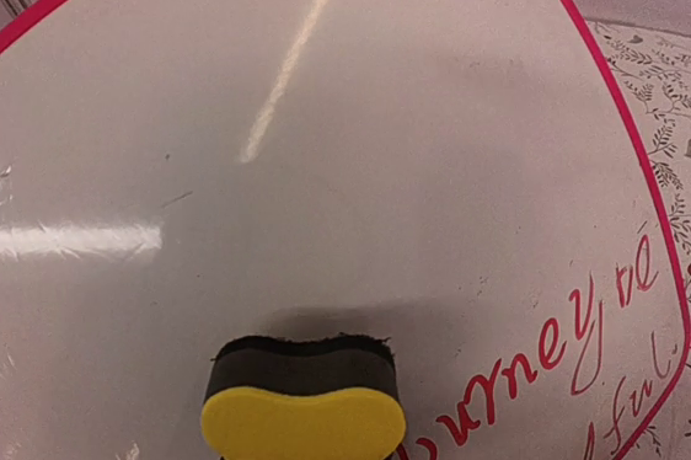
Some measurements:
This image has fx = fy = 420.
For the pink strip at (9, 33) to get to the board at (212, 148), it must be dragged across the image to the right.
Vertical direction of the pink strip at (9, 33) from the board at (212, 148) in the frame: up
